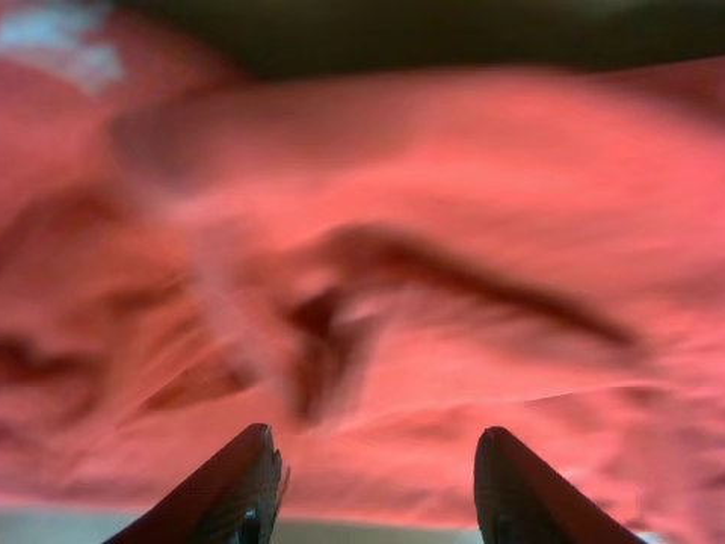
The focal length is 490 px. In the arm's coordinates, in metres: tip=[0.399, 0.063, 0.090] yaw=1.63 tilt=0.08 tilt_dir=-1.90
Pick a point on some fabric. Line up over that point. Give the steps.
Fabric: at (394, 262)
Where the gripper would land: (391, 286)
Error right in the picture ≈ 0.000 m
Error up in the picture ≈ 0.007 m
Picture right, in the arm's axes = (cos(yaw), sin(yaw)) = (cos(1.63), sin(1.63)) = (-0.059, 0.998)
Picture up, in the arm's axes = (-sin(yaw), cos(yaw)) = (-0.998, -0.059)
Move = error right × picture right + error up × picture up = 0.000 × (-0.059, 0.998) + 0.007 × (-0.998, -0.059) = (-0.007, 0.000) m
Target = tip + move = (0.399, 0.063) + (-0.007, 0.000) = (0.392, 0.063) m
Length of the move = √((-0.007)² + 0.000²) = 0.007 m
Already lined up (within 0.02 m)? 0.007 < 0.02, so yes
